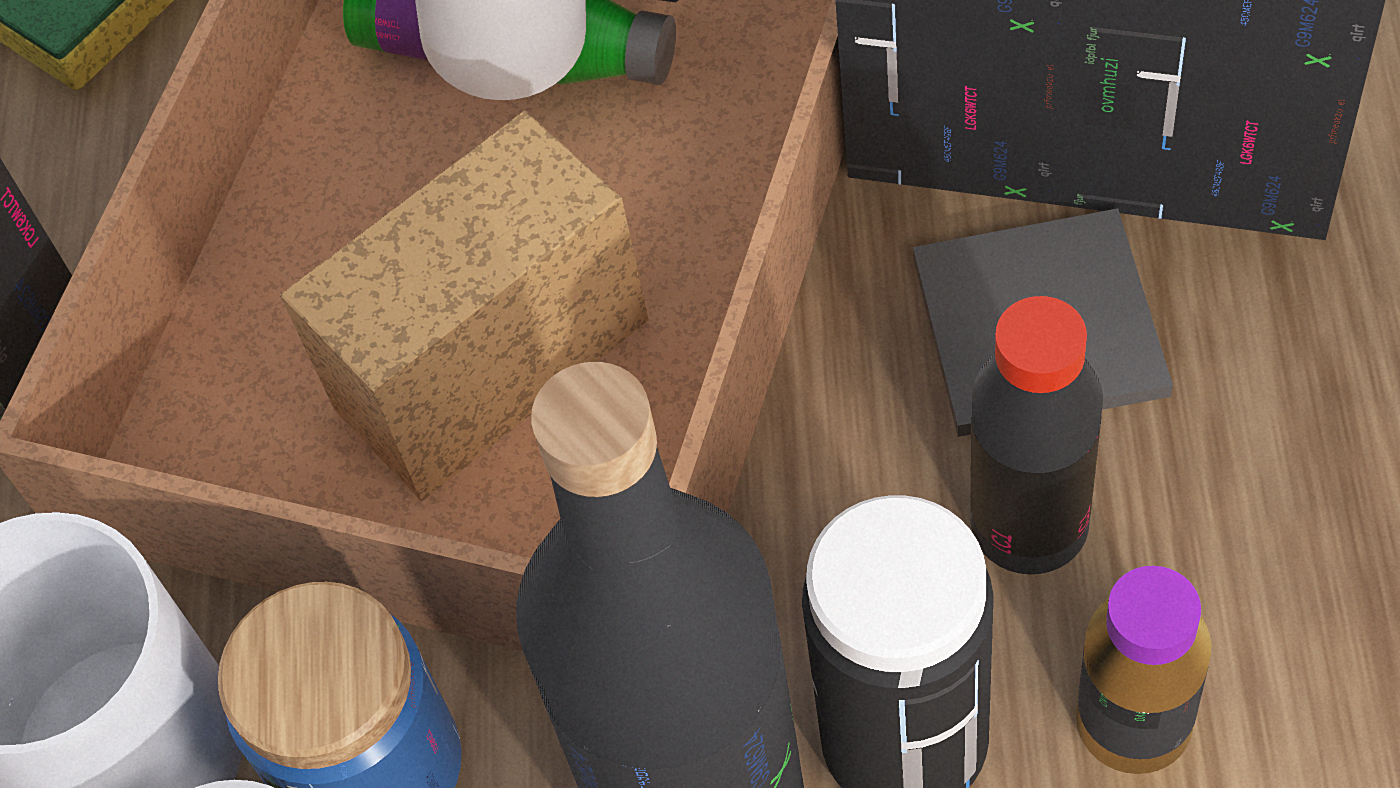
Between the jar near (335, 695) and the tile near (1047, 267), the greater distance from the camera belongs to the tile.
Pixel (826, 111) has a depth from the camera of 93 cm.
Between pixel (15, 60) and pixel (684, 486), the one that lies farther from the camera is pixel (15, 60).
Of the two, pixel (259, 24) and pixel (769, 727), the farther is pixel (259, 24).
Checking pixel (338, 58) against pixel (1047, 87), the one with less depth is pixel (1047, 87).
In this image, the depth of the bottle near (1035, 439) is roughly 79 cm.
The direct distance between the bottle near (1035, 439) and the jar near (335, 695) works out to 25 cm.
